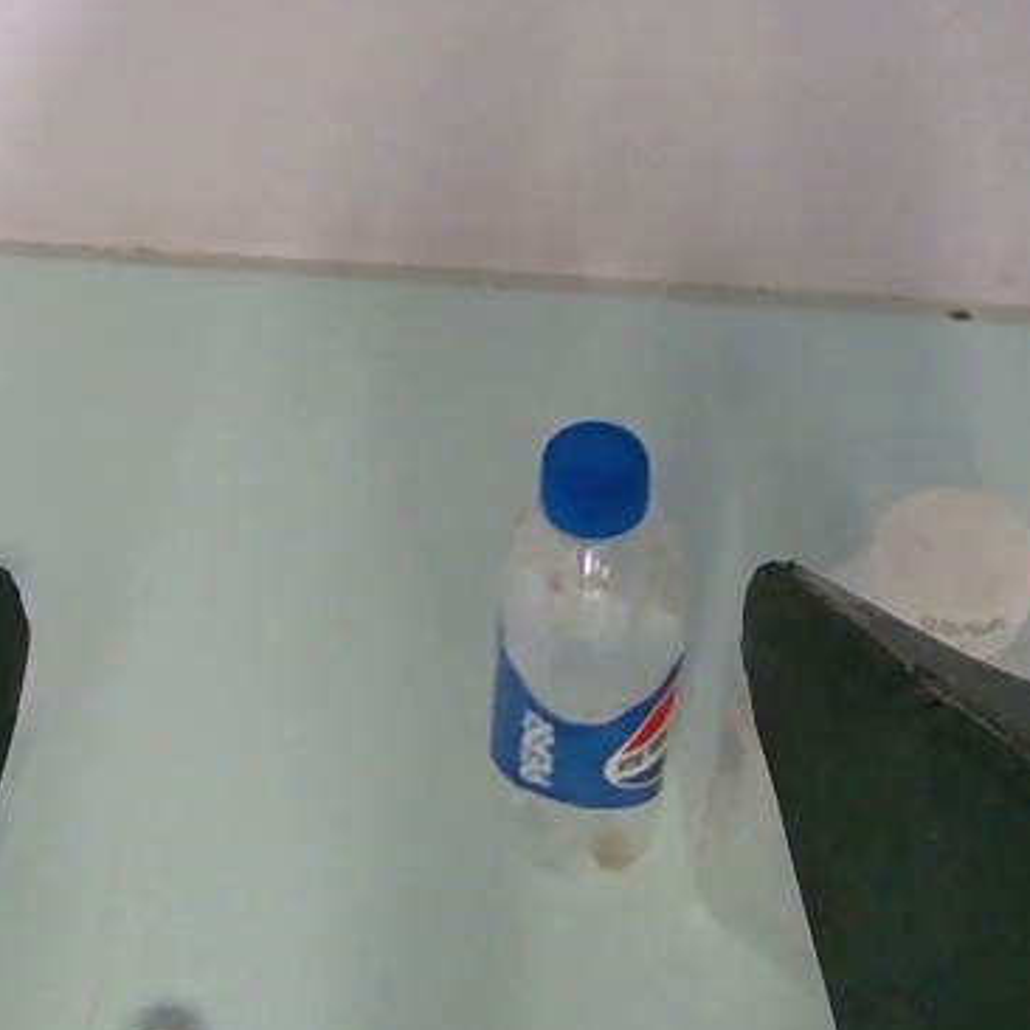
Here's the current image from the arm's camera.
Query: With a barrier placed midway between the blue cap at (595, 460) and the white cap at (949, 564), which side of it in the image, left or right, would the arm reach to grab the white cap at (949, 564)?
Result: Right.
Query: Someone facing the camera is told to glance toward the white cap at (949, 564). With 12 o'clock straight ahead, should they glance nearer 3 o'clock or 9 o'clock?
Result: 9 o'clock.
